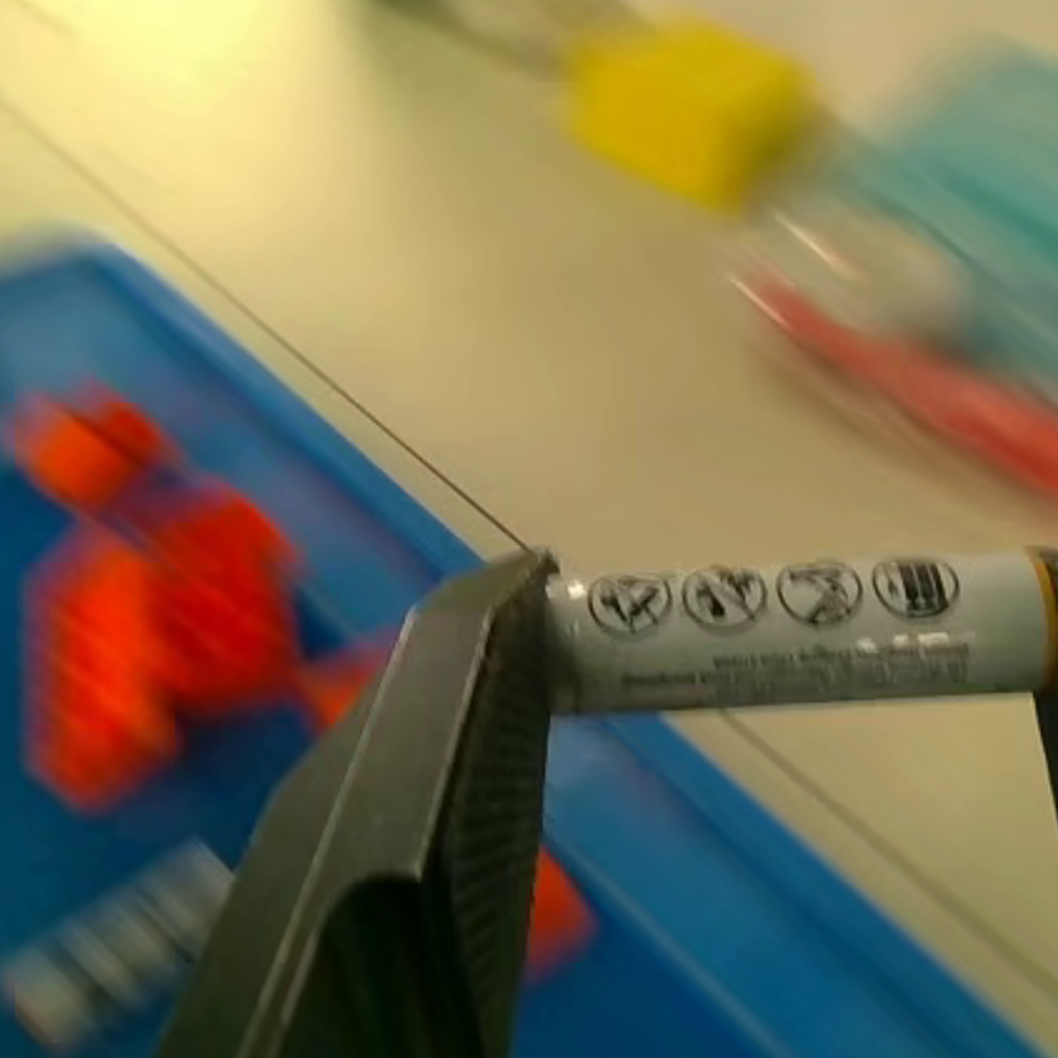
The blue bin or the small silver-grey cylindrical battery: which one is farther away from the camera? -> the blue bin
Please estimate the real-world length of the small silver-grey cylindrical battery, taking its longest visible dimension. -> around 45 millimetres
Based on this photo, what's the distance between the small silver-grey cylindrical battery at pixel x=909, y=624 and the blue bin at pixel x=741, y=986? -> around 152 millimetres
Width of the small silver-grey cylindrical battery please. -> around 13 millimetres
